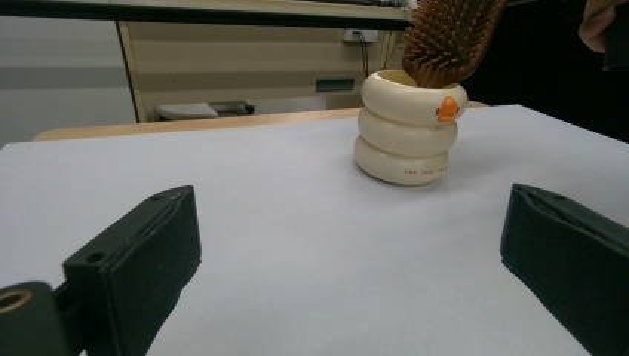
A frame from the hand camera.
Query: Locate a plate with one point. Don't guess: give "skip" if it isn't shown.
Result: skip
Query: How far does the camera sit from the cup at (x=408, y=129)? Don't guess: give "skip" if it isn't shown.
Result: Around 29.7 centimetres
